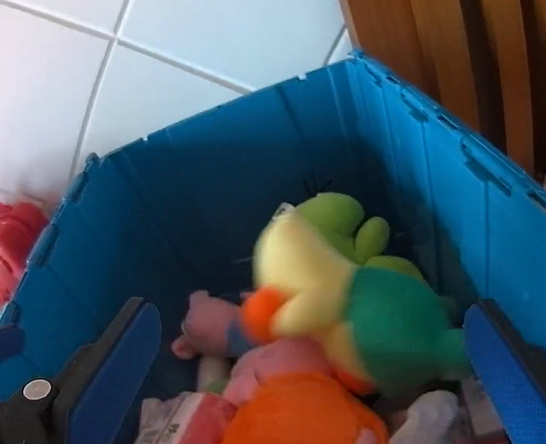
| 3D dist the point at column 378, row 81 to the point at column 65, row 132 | 69 centimeters. |
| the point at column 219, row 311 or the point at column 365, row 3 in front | The point at column 219, row 311. |
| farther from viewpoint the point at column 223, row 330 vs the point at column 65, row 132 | The point at column 65, row 132. |
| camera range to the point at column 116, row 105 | 79 centimeters. |
